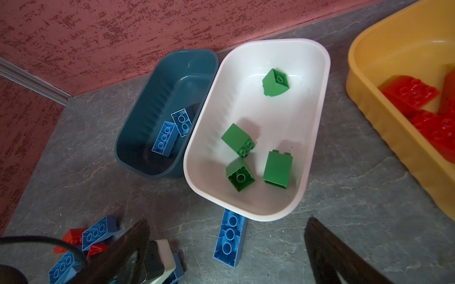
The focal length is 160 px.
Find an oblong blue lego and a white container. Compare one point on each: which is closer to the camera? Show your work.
Oblong blue lego: at (103, 230), depth ~ 29.9 cm
White container: at (280, 119), depth ~ 26.9 cm
Compare the depths: 26.9 < 29.9
Closer: white container
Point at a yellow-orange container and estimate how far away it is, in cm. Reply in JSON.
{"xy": [408, 44], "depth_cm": 22.8}
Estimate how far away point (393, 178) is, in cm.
19.3
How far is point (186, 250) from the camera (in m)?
0.252
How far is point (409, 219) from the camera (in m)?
0.177
